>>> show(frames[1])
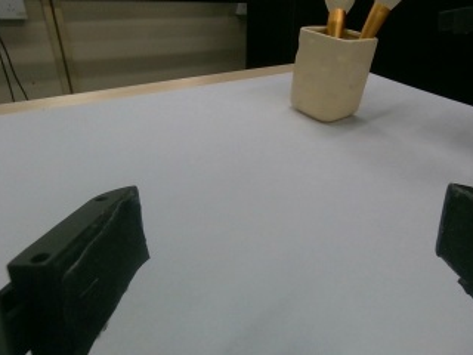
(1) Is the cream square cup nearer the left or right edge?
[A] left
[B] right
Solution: [B]
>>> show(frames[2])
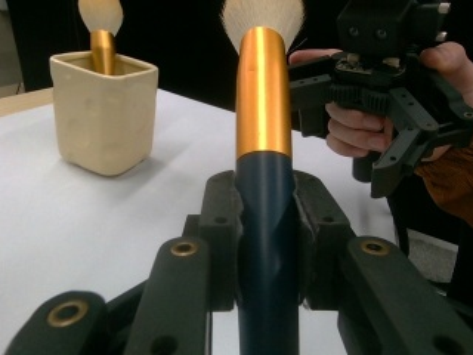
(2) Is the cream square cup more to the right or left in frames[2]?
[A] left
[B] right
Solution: [A]
